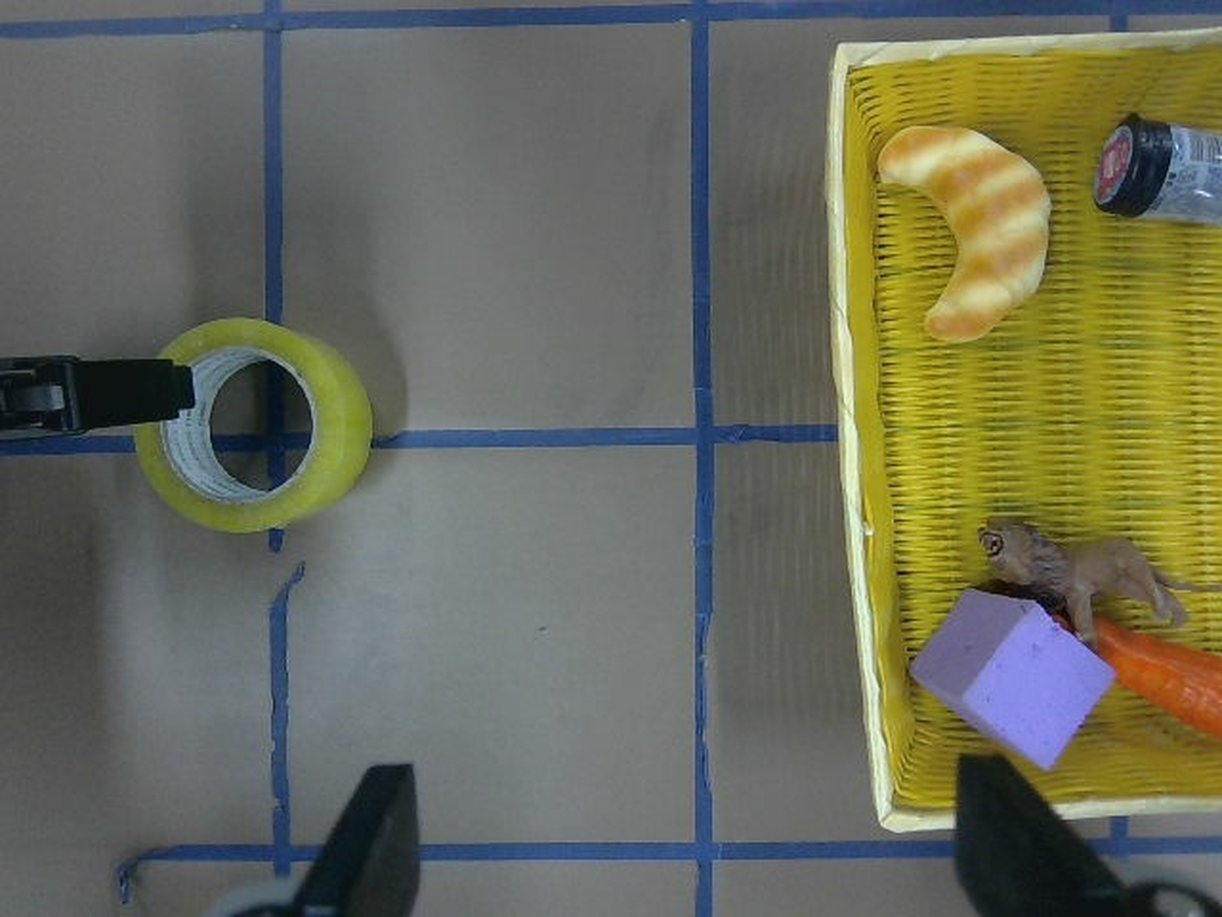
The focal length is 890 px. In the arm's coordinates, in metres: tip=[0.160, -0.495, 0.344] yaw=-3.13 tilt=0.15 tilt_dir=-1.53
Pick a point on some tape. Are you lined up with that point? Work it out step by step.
Tape: at (176, 453)
Spot straight below the gripper: (645, 590)
Gap right in the picture ≈ -0.243 m
Gap up in the picture ≈ 0.080 m
Picture right, in the arm's axes = (cos(yaw), sin(yaw)) = (cos(-3.13), sin(-3.13)) = (-1.000, -0.012)
Picture up, in the arm's axes = (-sin(yaw), cos(yaw)) = (0.012, -1.000)
Move = gap right * picture right + gap up * picture up = -0.243 * (-1.000, -0.012) + 0.080 * (0.012, -1.000) = (0.244, -0.077) m
Target = tip + move = (0.160, -0.495) + (0.244, -0.077) = (0.404, -0.572) m
Distance to move = sqrt(0.244^2 + (-0.077)^2) = 0.256 m
Lined up (within 0.02 m)? 0.256 >= 0.02, so no
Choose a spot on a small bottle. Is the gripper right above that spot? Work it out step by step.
Small bottle: at (1159, 170)
Spot straight below the gripper: (645, 590)
Gap right in the picture ≈ 0.259 m
Gap up in the picture ≈ 0.209 m
Picture right, in the arm's axes = (cos(yaw), sin(yaw)) = (cos(-3.13), sin(-3.13)) = (-1.000, -0.012)
Picture up, in the arm's axes = (-sin(yaw), cos(yaw)) = (0.012, -1.000)
Move = gap right * picture right + gap up * picture up = 0.259 * (-1.000, -0.012) + 0.209 * (0.012, -1.000) = (-0.256, -0.212) m
Target = tip + move = (0.160, -0.495) + (-0.256, -0.212) = (-0.096, -0.707) m
Distance to move = sqrt((-0.256)^2 + (-0.212)^2) = 0.332 m
Lined up (within 0.02 m)? 0.332 >= 0.02, so no
